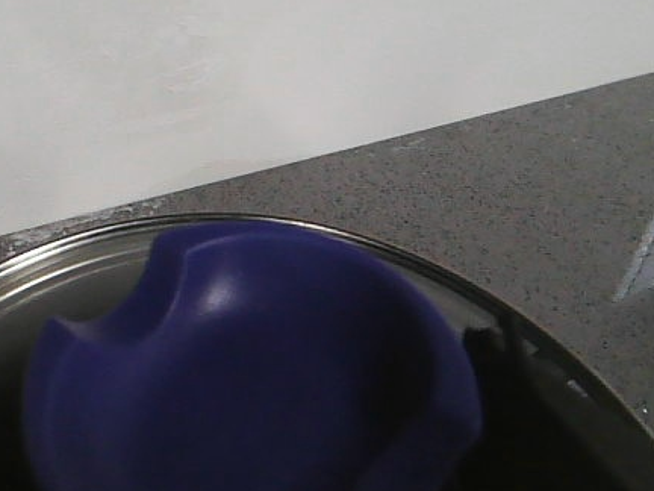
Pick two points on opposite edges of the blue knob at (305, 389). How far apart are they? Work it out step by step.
True span ≈ 6.0 cm
Edge pixels: (26, 389), (476, 389)
Span in pixels = 476 − 26 = 450 px
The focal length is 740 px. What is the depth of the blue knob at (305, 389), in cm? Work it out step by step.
Depth = focal length × true span ÷ span in pixels = 740 × 6.0 ÷ 450 = 9.9 cm
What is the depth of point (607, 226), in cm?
42.3
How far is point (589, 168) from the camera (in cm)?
46.5
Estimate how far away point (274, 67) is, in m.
0.401
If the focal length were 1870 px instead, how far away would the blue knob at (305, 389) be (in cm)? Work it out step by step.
Depth = focal length × true span ÷ span in pixels = 1870 × 6.0 ÷ 450 = 24.9 cm
